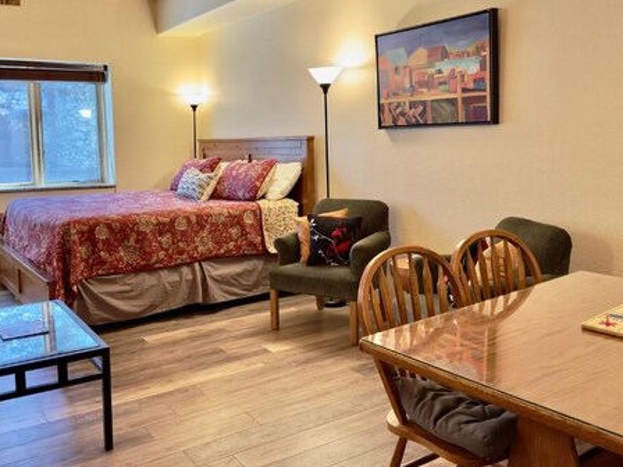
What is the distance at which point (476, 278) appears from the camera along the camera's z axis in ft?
7.15

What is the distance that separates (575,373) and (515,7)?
2.52m

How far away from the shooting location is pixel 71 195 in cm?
572

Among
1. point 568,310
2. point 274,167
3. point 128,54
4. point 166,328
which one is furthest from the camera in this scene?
point 128,54

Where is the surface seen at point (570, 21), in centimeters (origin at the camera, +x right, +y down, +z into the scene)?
(131, -108, 309)

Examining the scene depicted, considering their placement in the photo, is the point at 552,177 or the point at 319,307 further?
the point at 319,307

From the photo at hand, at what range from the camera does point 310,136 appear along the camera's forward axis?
4.79 metres

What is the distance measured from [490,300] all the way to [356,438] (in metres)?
0.89

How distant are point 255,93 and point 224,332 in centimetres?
255

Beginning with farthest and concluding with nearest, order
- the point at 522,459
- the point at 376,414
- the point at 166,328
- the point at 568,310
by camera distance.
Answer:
the point at 166,328
the point at 376,414
the point at 568,310
the point at 522,459

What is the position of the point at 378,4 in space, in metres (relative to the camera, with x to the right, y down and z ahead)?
(0.47, -1.59, 4.11)

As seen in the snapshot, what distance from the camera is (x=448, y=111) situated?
3.70 metres

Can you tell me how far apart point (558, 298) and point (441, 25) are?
221cm

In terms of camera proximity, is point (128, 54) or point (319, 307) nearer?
point (319, 307)

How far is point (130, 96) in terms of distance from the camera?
6.03 meters

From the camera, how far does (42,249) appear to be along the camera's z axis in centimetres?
381

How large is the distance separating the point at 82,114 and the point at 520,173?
4412mm

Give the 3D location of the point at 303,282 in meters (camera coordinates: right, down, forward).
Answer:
(-0.05, 0.30, 3.71)

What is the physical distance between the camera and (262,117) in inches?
213

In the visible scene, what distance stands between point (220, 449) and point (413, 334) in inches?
44.7

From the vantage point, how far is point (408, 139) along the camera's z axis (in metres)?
4.05

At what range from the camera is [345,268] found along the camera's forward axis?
12.3 feet

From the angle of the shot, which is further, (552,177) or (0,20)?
(0,20)
